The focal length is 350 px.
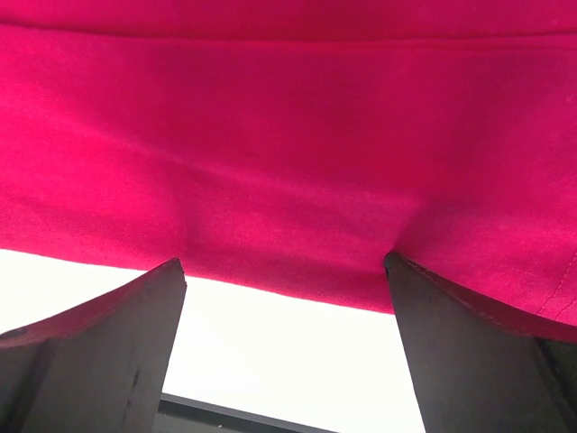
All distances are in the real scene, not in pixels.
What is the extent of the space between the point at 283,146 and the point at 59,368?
0.088 metres

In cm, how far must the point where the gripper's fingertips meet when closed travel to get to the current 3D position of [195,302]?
9.4

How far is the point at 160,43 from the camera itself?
0.106 m

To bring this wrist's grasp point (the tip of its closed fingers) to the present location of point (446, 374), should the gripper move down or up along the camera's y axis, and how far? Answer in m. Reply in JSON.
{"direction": "down", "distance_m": 0.023}

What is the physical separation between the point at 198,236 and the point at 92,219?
0.052 meters

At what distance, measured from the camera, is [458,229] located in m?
0.128

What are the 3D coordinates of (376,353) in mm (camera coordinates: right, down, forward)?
(50, 77, 206)

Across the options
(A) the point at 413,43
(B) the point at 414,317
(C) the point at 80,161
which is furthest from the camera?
(C) the point at 80,161

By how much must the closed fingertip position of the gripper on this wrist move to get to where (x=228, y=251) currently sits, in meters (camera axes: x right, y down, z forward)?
(-0.027, -0.006, 0.004)

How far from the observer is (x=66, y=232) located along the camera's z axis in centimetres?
16.5

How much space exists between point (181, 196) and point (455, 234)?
0.108 m

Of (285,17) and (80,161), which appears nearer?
(285,17)

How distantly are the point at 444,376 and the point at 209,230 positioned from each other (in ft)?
0.334

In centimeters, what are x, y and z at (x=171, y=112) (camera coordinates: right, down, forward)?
(-4.2, -3.9, 12.0)

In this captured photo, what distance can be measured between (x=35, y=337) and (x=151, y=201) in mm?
83

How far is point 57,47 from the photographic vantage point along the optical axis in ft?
0.366

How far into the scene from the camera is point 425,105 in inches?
4.19

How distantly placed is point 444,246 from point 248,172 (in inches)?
3.16

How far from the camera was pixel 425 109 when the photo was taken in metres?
0.107

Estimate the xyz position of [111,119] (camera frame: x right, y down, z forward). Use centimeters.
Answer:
(-6.7, -3.9, 12.5)

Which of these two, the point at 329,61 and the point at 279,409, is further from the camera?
the point at 279,409

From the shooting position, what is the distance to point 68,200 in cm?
15.3

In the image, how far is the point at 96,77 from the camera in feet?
0.381

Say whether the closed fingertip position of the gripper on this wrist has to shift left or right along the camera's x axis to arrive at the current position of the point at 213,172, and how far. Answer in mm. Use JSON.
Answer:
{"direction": "left", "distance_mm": 29}

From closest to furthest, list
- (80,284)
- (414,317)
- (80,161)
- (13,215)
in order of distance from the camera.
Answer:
(414,317) < (80,161) < (13,215) < (80,284)

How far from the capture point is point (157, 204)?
145mm
